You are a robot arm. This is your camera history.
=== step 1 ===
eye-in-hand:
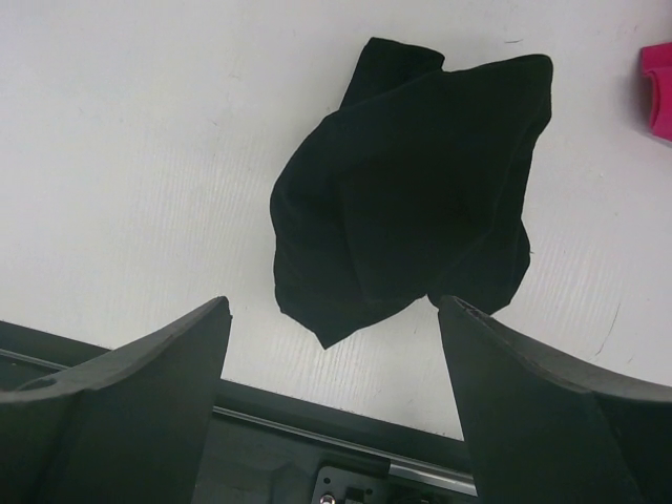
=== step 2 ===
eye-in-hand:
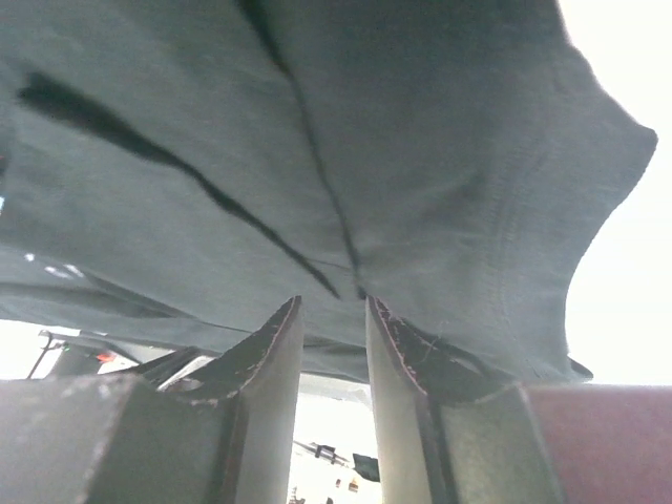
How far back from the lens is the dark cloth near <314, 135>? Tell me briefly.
Looks like 0.111 m.
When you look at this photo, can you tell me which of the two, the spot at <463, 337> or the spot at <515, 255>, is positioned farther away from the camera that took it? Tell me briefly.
The spot at <463, 337>.
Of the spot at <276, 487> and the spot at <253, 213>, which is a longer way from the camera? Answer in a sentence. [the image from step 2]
That would be the spot at <253, 213>.
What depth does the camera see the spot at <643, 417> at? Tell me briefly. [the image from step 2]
About 0.032 m.
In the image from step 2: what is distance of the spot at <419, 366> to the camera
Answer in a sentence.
I'd estimate 0.085 m.
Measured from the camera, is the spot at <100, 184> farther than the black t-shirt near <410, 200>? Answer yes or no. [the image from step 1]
yes
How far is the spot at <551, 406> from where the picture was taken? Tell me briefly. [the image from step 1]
Somewhere near 0.073 m.
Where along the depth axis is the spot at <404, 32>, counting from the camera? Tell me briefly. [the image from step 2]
Approximately 0.079 m.
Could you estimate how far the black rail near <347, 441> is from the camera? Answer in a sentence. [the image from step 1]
Its depth is about 0.382 m.
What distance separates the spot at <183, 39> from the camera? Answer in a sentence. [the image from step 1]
It's about 0.349 m away.
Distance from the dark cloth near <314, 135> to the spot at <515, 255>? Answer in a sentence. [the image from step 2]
It comes to 0.075 m.
